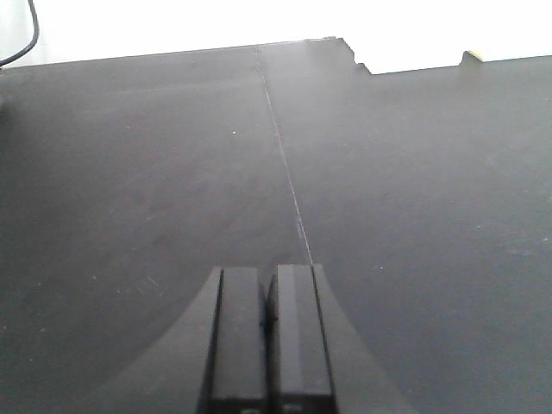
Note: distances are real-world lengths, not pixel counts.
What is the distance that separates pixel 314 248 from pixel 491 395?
144mm

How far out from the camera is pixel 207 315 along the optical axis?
9.1 cm

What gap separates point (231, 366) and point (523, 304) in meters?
0.26

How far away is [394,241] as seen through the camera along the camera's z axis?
32.8cm

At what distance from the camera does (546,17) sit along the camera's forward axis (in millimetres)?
639

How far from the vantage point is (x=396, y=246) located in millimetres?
324

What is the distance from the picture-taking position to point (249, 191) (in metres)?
0.40

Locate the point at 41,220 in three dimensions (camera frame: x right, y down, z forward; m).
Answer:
(-0.200, 0.029, 0.382)

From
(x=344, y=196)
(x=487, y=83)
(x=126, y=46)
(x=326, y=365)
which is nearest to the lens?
(x=326, y=365)

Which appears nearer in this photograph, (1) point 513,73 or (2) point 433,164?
(2) point 433,164

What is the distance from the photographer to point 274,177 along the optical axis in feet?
1.36

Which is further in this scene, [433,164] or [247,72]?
[247,72]

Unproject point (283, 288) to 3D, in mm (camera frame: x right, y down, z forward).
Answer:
(4, 24, 99)

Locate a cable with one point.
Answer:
(37,32)

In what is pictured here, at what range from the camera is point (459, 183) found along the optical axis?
15.14 inches

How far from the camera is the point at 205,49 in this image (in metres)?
0.76

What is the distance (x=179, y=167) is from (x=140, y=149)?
6.8 centimetres

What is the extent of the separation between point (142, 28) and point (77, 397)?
649mm
